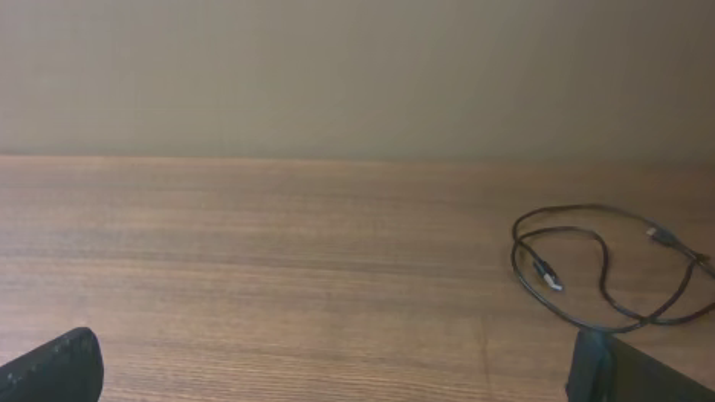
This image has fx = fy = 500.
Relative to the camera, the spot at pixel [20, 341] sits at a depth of 0.356 m.
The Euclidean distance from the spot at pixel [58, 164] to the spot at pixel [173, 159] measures 0.149 m.
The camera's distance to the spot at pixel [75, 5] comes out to 0.570 m.
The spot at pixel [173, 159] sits 0.640 m from the camera.
